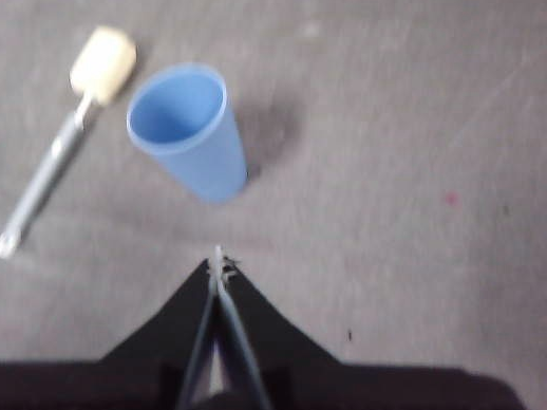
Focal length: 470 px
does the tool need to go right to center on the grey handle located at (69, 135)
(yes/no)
No
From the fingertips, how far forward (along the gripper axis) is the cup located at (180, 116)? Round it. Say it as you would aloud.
Twelve inches
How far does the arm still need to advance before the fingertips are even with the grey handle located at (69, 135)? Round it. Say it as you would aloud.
Fifteen inches
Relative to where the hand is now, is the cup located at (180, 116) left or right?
Left
